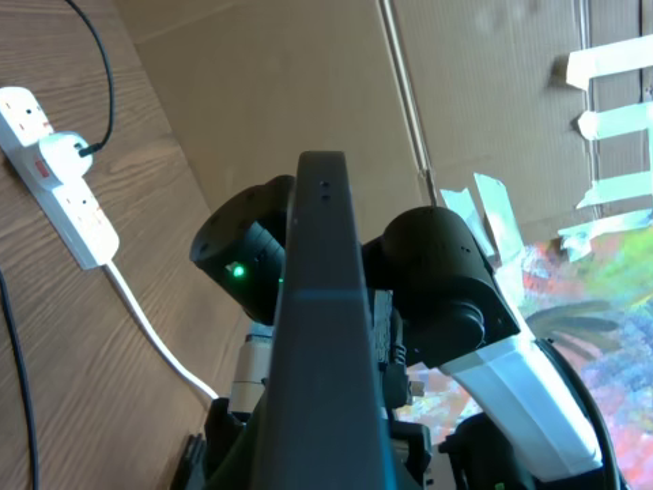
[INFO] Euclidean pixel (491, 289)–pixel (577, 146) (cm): 74
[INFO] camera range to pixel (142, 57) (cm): 78
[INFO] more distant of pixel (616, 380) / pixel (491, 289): pixel (616, 380)
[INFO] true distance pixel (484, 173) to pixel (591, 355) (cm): 55
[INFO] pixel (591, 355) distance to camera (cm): 105
